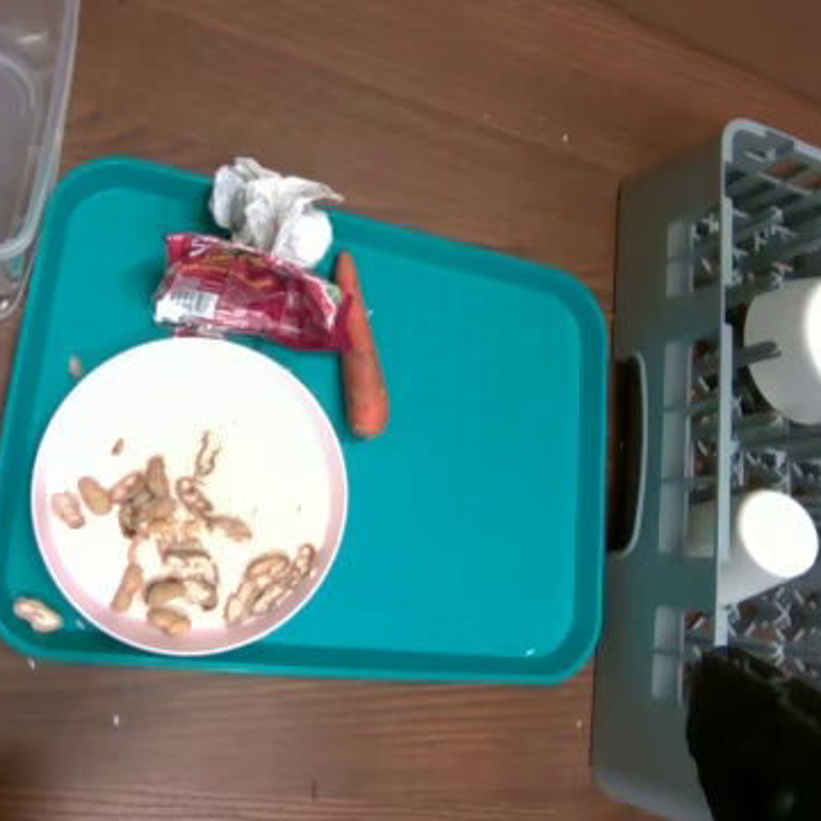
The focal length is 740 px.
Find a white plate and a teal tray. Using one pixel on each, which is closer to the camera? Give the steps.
White plate: at (179, 388), depth ≈ 45.3 cm
Teal tray: at (457, 600), depth ≈ 50.9 cm
Comparison: 45.3 < 50.9
Closer: white plate
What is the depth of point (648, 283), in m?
0.575
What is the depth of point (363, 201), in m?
0.538
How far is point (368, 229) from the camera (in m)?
0.518
